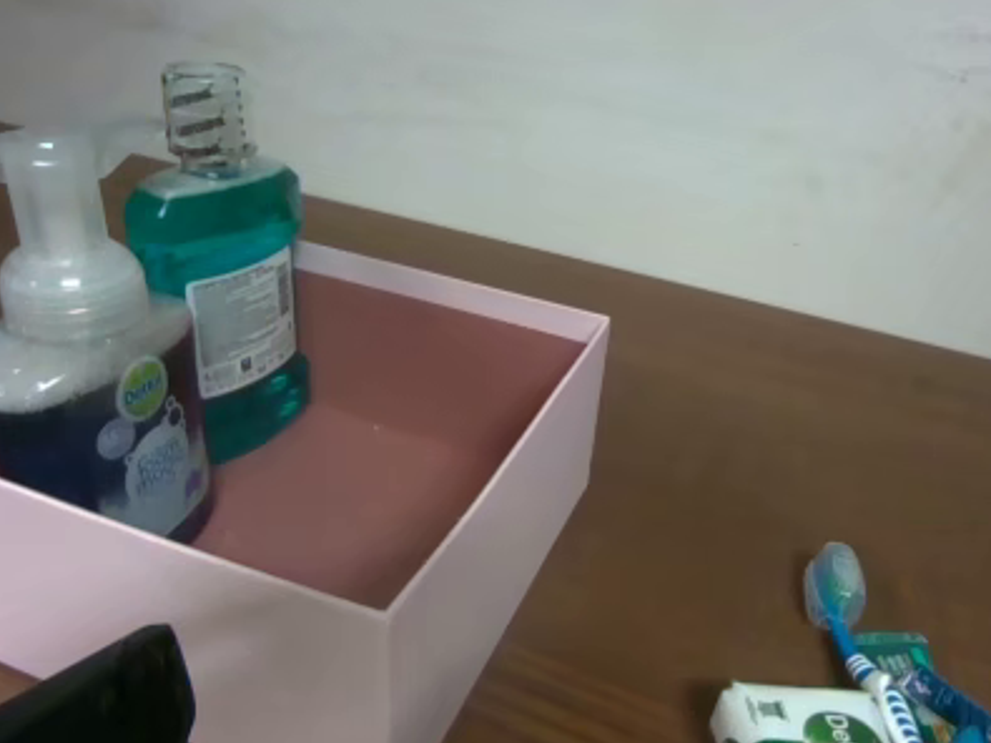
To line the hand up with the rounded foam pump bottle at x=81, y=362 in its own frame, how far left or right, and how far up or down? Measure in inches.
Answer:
Left: 6.4 inches and down: 1.4 inches
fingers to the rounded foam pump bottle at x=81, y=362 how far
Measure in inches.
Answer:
About 9.2 inches
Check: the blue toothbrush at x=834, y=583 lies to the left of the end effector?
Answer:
No
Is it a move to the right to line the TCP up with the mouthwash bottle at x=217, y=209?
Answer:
No
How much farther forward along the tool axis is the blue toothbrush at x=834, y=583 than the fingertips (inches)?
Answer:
About 7.6 inches
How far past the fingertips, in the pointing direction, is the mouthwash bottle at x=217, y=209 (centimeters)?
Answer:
About 24.9 centimeters
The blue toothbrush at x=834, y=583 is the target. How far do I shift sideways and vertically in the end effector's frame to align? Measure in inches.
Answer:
Right: 4.0 inches and down: 5.7 inches
